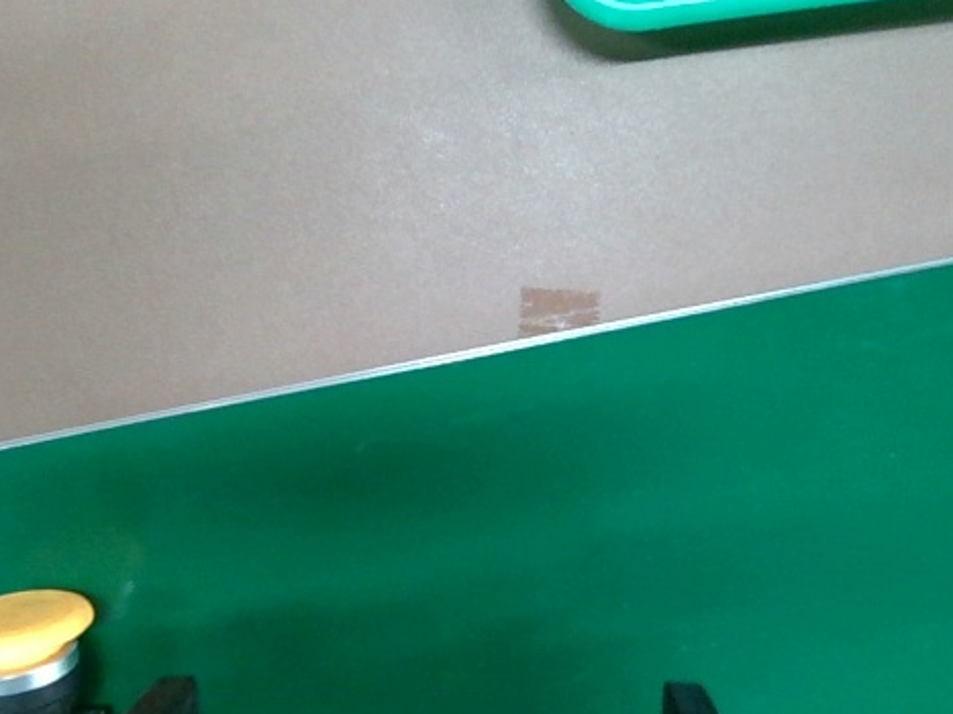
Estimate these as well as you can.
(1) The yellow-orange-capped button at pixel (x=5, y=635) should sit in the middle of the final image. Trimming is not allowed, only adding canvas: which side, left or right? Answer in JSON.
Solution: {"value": "left"}
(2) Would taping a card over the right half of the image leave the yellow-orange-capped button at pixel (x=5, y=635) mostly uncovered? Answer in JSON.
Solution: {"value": "yes"}
